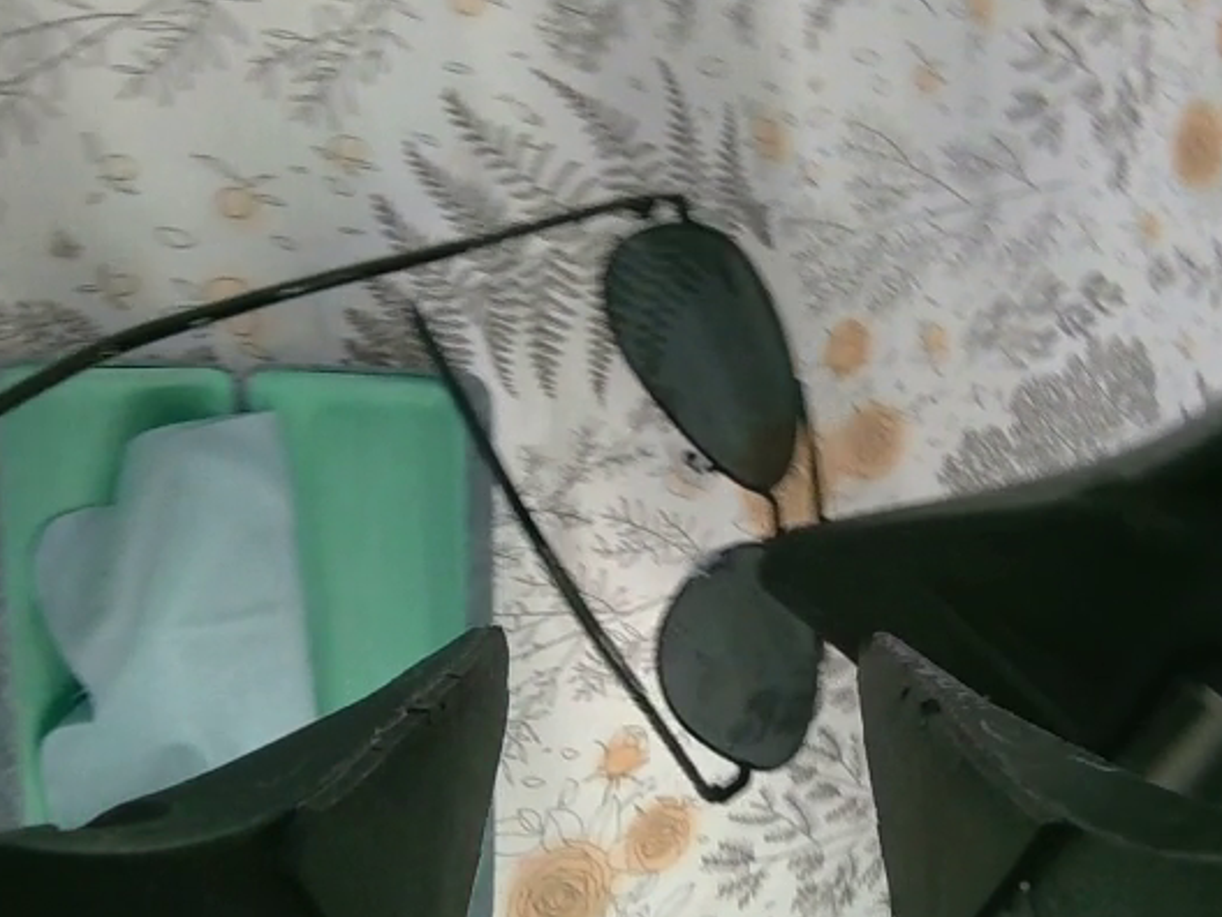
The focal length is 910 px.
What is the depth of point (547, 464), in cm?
29.2
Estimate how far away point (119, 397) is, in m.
0.21
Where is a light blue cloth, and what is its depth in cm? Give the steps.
Pixel: (170, 589)
Opposite edges: (49, 632), (302, 605)
Apparent span = sqrt((302 - 49)^2 + (632 - 605)^2) = 254 px
True span: about 5.9 cm
Depth = focal length * true span / apparent span = 910 * 5.9 / 254 = 21.1 cm
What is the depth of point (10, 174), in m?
0.21
